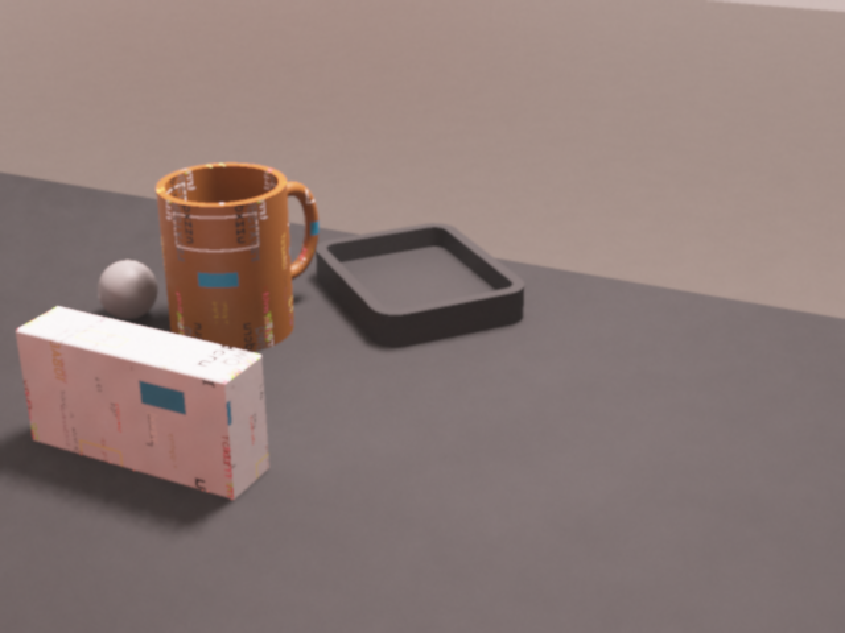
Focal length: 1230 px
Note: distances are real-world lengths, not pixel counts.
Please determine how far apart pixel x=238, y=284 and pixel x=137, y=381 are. Approximately 146 mm.
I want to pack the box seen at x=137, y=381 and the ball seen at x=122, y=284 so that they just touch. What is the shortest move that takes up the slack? Approximately 114 mm.
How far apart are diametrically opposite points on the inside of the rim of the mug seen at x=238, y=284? Approximately 72 mm.
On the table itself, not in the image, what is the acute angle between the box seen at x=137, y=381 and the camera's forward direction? Approximately 64 deg.
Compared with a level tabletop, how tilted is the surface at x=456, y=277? Approximately 0 deg.
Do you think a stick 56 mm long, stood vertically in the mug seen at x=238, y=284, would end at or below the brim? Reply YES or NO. YES.
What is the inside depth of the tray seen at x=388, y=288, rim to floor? Approximately 16 mm.
